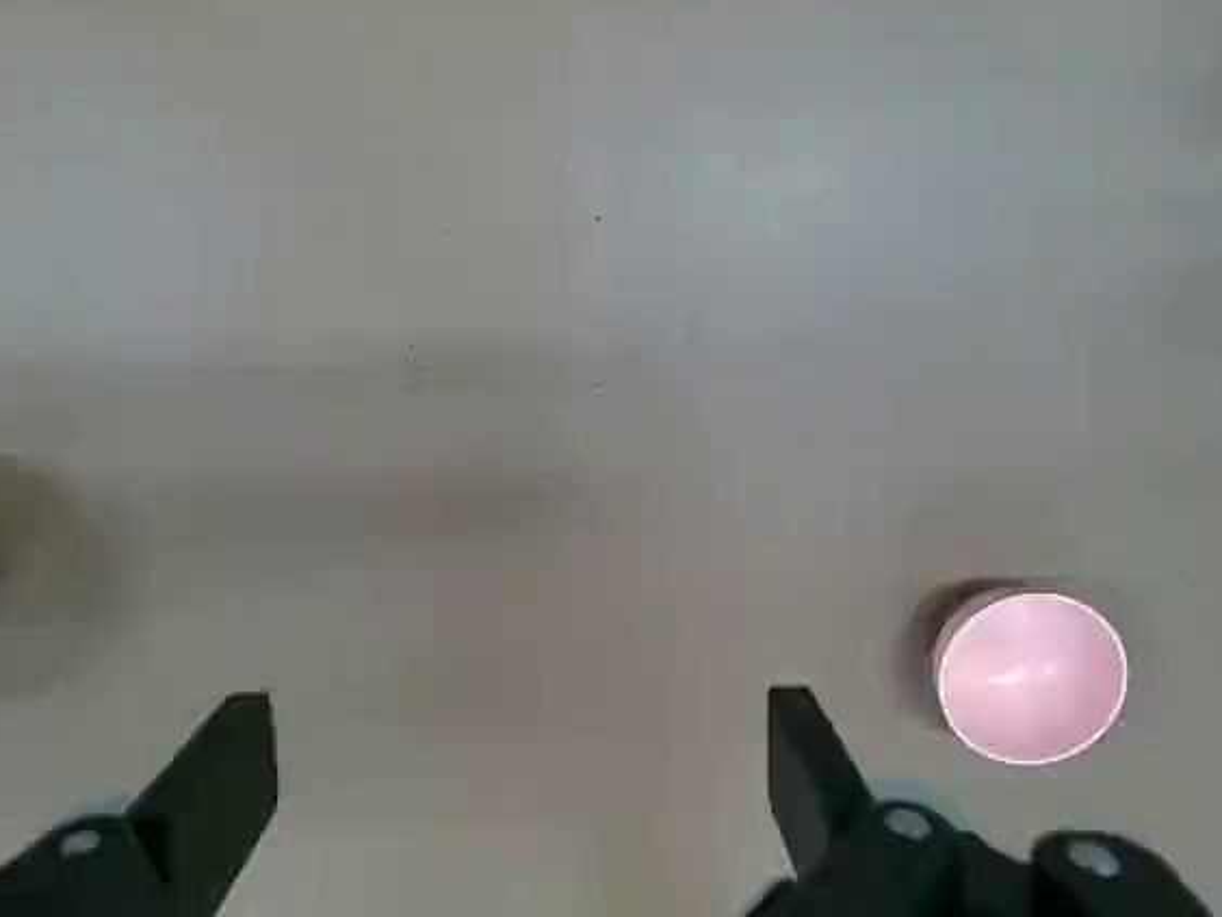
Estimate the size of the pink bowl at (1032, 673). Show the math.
Actual size ~ 12.3 cm
Opposite edges: (934, 677), (1127, 677)
Apparent size = 1127 - 934 = 193 px
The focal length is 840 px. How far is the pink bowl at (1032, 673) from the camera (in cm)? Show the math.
Depth = focal length * actual size / apparent size = 840 * 12.3 / 193 = 53.5 cm
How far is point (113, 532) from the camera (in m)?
0.622
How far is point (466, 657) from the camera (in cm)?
62.2
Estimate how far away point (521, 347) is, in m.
0.585
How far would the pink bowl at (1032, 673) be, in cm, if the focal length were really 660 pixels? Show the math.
Depth = focal length * actual size / apparent size = 660 * 12.3 / 193 = 42.1 cm
